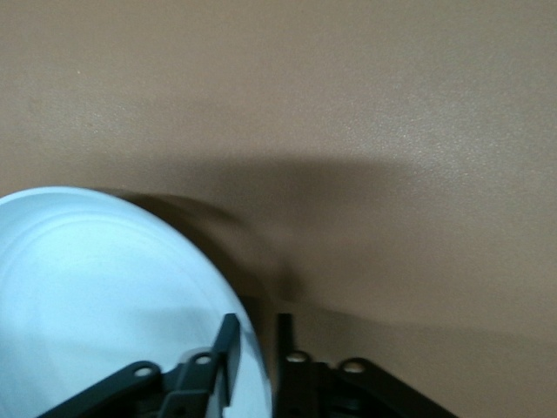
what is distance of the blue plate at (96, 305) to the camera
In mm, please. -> 180mm
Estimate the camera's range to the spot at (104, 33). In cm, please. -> 16.8cm
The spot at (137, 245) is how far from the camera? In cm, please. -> 16.7cm
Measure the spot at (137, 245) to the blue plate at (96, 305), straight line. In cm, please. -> 4.6cm
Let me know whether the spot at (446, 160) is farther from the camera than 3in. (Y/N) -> Y
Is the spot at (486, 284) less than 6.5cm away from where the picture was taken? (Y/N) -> N
